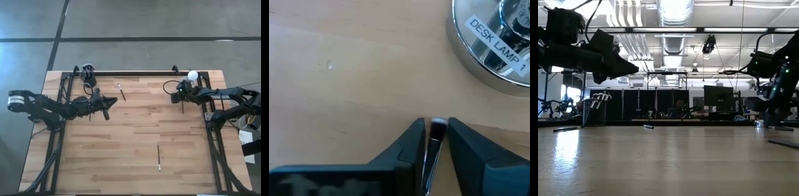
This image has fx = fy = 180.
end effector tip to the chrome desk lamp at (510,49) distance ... 63mm
